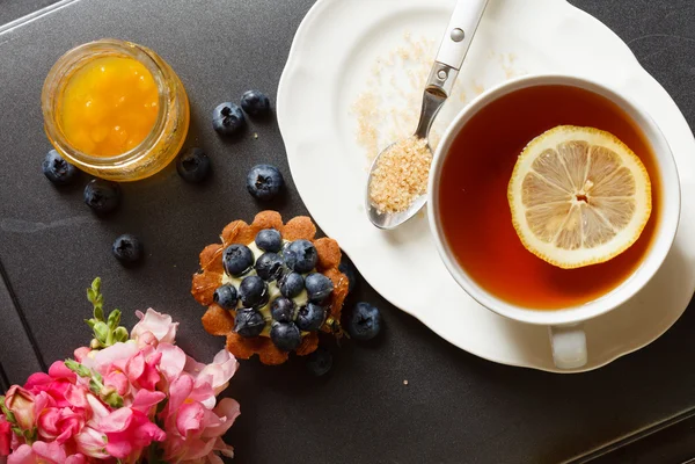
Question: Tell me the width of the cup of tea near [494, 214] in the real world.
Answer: 3.9 inches

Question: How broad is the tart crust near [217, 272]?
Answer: 2.6 inches

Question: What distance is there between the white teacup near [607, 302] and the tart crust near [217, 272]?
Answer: 6.4 inches

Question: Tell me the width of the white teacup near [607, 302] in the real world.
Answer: 3.7 inches

